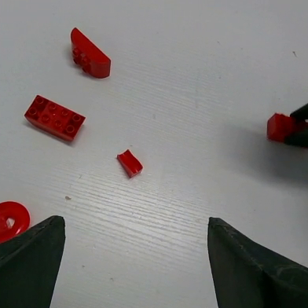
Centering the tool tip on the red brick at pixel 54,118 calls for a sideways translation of 0.103 m to the left.
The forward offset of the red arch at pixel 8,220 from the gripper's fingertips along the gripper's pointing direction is 0.102 m.
